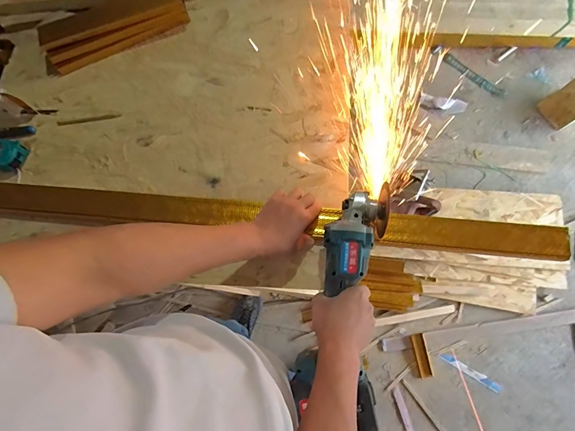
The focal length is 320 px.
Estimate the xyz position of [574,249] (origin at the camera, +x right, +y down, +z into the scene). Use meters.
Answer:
(1.180, 0.140, 1.351)

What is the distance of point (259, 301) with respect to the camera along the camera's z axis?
131.6 centimetres

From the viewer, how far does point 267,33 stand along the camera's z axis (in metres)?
0.68

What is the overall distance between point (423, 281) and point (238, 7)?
3.685 feet

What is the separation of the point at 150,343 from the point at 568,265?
5.143ft

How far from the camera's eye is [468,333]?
4.169 ft

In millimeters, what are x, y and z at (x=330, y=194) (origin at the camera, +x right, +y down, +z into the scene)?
(78, -39, 588)

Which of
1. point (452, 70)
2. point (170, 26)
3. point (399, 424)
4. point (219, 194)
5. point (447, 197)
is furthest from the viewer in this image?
point (452, 70)

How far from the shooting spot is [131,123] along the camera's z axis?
64.8cm

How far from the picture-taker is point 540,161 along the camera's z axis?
4.788 feet

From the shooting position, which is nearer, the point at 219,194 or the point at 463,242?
the point at 463,242

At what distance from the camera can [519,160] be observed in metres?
1.46

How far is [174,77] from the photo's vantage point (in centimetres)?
66.4

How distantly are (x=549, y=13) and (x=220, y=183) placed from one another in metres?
1.69

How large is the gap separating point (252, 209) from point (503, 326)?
1223mm

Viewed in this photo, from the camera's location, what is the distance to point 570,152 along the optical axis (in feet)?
4.77

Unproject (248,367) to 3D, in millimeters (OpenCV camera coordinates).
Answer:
(-40, 152, 319)

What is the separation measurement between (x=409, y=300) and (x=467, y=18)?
4.093ft

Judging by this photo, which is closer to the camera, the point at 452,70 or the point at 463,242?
the point at 463,242

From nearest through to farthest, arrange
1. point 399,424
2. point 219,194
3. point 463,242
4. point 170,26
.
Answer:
point 463,242
point 219,194
point 170,26
point 399,424

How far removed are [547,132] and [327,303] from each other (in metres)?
1.60

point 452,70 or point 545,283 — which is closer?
point 545,283

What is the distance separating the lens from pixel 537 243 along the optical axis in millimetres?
530
